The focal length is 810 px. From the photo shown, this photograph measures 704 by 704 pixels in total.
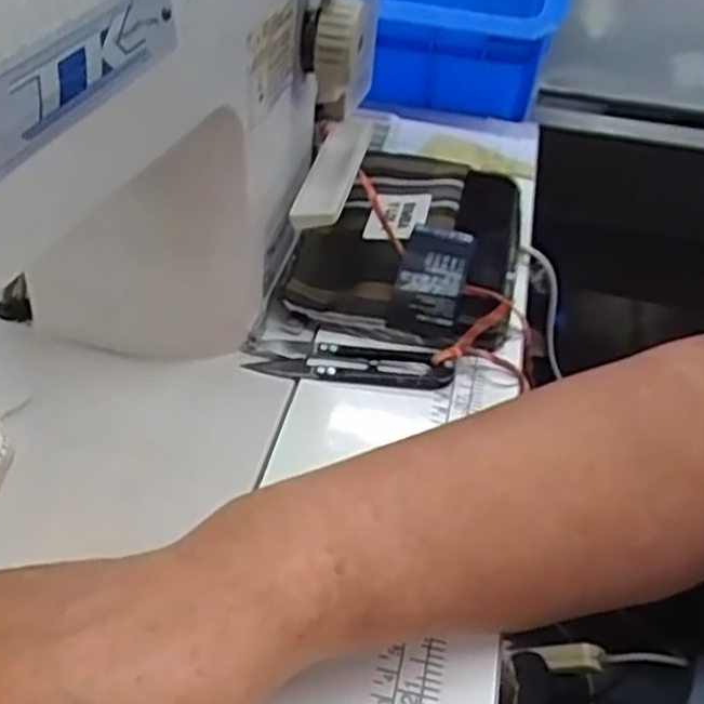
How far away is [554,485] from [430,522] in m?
0.050

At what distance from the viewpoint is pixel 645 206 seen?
3.585ft

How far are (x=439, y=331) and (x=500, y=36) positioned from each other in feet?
1.059

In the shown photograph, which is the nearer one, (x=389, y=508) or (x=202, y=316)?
(x=389, y=508)

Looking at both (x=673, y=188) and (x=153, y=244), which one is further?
(x=673, y=188)

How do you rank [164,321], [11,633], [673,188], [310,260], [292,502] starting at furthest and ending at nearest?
[673,188], [310,260], [164,321], [292,502], [11,633]

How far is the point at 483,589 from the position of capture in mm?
269

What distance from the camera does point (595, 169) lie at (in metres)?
0.931

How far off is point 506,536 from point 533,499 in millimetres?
17

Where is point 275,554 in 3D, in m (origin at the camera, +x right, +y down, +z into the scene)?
(-0.023, 0.062, 0.245)

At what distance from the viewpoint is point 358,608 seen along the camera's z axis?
24.8 cm

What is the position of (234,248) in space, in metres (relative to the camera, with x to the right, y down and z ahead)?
(-0.056, -0.049, 0.380)

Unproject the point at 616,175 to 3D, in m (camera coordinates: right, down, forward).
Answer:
(0.316, -0.211, 0.972)

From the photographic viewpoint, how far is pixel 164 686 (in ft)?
0.716

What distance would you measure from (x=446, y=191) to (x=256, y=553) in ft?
1.060

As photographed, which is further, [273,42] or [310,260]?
[310,260]

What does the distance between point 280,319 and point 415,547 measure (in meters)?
0.200

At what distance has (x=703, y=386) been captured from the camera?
31.9 centimetres

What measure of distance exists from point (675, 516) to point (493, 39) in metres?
0.458

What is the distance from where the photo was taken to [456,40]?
0.644 meters

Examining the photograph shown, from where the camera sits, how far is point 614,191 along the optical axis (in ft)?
3.343

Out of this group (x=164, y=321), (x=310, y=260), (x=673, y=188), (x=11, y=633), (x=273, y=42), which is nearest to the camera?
(x=11, y=633)

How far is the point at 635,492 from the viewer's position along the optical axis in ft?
0.956
